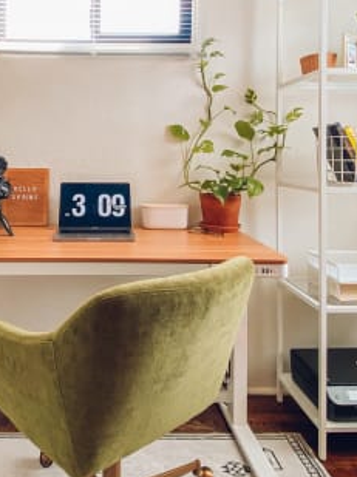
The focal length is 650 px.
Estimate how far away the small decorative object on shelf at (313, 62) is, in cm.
240.5
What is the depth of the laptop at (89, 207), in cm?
256.6
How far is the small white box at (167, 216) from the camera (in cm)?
263.7
